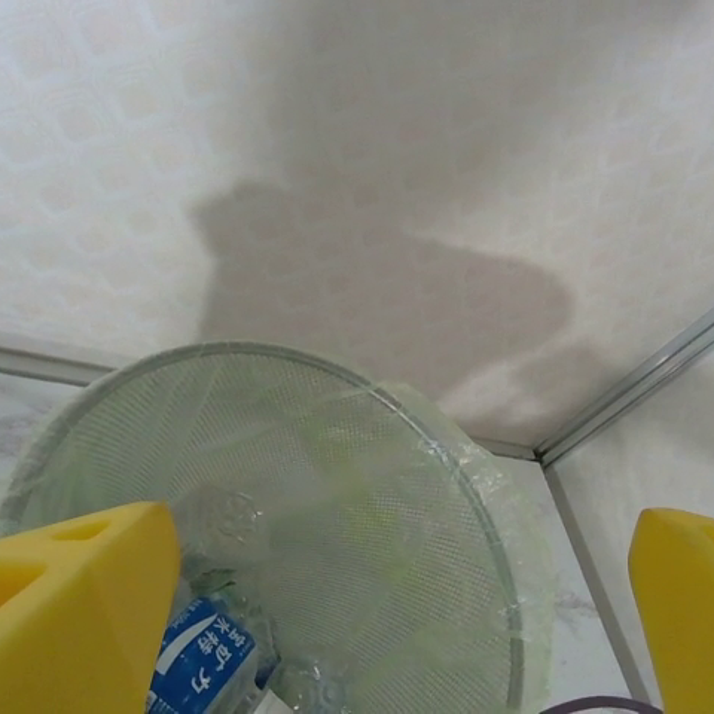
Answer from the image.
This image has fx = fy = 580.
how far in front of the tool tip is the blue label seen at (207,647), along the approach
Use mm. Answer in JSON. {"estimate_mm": 133}
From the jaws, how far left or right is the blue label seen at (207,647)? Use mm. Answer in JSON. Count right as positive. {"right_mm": -112}
